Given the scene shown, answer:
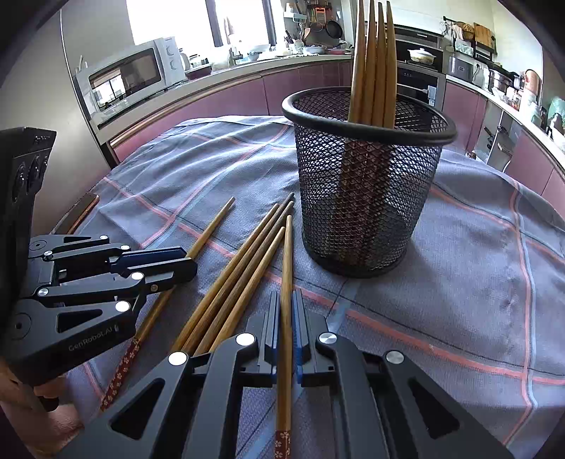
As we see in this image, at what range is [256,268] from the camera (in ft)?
0.477

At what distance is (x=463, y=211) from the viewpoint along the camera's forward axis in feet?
0.505

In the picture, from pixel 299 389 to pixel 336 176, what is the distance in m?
0.107

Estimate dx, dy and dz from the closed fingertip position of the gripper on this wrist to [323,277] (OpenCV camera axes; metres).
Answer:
(0.024, -0.016, 0.006)

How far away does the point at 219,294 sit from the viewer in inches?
5.20

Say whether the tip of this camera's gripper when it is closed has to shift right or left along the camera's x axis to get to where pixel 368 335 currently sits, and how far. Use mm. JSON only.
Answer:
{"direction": "right", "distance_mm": 47}

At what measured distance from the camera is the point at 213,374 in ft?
0.190

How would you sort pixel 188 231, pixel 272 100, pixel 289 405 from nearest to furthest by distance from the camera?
pixel 289 405 → pixel 188 231 → pixel 272 100

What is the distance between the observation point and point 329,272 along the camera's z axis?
138 mm

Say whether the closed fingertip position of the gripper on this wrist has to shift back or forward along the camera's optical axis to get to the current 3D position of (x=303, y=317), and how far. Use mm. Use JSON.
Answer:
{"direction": "back", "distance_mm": 35}

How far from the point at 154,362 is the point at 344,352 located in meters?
0.120

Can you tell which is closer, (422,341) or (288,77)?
(422,341)

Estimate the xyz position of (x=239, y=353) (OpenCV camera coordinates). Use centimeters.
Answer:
(-1.6, 4.0, 7.0)

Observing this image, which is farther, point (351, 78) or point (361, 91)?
point (351, 78)

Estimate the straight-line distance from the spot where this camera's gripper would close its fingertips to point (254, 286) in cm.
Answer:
2.3

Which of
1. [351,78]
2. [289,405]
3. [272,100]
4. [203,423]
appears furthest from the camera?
[351,78]

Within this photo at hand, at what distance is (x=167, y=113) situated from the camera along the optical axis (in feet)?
1.707

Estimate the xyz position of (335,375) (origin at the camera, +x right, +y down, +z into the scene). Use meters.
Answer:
(0.017, 0.044, 0.062)

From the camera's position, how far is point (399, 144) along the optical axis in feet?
0.199

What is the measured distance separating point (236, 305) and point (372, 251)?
0.282ft

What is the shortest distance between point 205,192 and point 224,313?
13.5 centimetres

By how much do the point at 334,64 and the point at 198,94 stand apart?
52.83 inches

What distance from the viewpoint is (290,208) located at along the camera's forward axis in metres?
0.177

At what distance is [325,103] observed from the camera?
115 mm

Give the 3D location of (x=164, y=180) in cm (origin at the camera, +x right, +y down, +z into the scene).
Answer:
(-15.3, -8.2, 24.0)

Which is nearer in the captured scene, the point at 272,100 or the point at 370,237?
the point at 370,237

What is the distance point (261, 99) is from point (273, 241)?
0.964m
